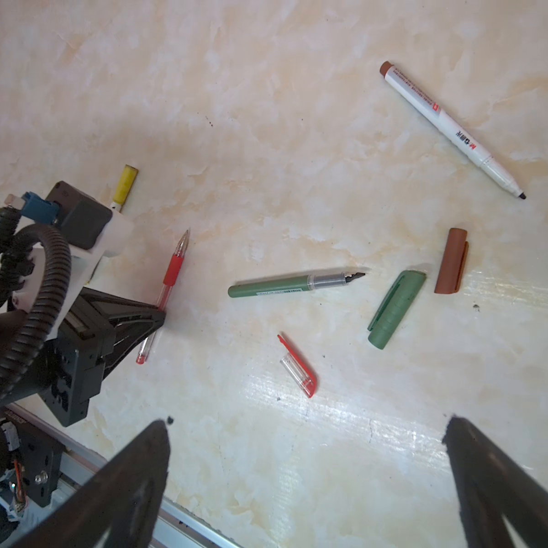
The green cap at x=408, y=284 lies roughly 0.14 meters from the fingertips.
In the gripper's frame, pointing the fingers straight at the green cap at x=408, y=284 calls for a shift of 0.07 meters to the right and 0.02 meters down.
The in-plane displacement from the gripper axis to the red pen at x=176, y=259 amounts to 0.13 meters to the left and 0.05 meters down.
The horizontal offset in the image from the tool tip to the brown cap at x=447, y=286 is 0.09 meters to the right.
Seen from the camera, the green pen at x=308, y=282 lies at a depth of 0.24 meters.
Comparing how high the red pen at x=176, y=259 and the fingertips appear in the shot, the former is higher.
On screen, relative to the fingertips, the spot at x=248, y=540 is lower.
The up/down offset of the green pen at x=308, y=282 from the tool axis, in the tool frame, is 0.03 meters down.
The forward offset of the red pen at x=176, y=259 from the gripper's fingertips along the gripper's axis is 0.21 meters.
